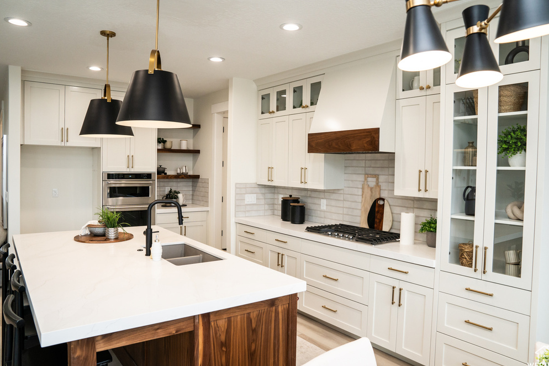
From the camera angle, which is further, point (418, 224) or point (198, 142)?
point (198, 142)

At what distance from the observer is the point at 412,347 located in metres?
2.86

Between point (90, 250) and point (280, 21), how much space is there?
7.10ft

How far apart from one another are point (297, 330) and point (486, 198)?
208 cm

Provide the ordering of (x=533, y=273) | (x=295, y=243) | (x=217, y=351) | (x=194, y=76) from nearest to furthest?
1. (x=217, y=351)
2. (x=533, y=273)
3. (x=295, y=243)
4. (x=194, y=76)

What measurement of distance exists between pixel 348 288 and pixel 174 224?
3.00 m

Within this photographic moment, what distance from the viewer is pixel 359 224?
3925mm

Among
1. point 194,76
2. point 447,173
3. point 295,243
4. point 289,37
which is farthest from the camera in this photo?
point 194,76

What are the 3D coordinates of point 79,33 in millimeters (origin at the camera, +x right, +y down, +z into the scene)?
(-1624, -1248, 3192)

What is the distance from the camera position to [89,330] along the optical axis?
1.43 metres

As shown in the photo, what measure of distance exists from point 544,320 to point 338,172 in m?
2.21

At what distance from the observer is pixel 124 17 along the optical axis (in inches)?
112

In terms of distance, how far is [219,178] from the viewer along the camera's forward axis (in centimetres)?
564

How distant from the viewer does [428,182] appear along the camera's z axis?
303 cm

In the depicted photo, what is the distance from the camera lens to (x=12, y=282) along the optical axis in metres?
1.93

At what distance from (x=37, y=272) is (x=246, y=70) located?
2.97m

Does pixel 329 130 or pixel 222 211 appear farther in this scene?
pixel 222 211

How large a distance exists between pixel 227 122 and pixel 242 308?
4.17 meters

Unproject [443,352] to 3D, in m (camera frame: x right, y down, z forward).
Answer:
(1.17, 1.18, 2.66)

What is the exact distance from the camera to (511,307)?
231 centimetres

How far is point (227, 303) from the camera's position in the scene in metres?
1.74

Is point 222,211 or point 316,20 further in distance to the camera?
point 222,211

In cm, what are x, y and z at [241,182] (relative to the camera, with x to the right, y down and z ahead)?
(-41, -1, 480)
